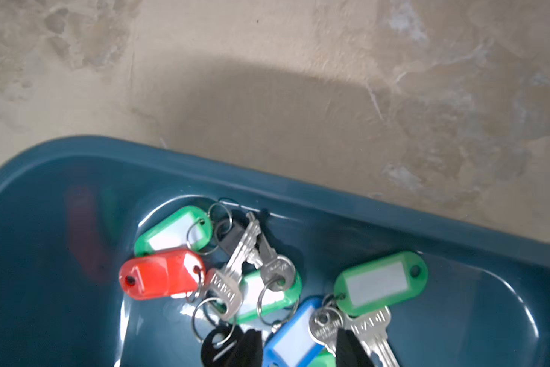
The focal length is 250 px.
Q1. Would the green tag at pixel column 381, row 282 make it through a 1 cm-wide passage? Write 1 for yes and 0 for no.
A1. 0

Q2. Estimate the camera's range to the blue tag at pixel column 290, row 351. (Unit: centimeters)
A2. ~13.4 cm

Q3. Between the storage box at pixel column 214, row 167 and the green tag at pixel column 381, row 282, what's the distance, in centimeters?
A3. ~9.7 cm

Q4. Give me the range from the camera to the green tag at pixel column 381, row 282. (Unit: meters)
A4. ~0.126 m

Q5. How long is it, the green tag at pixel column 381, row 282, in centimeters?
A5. ~4.9 cm

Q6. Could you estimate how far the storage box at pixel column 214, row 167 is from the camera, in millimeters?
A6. ~71 mm

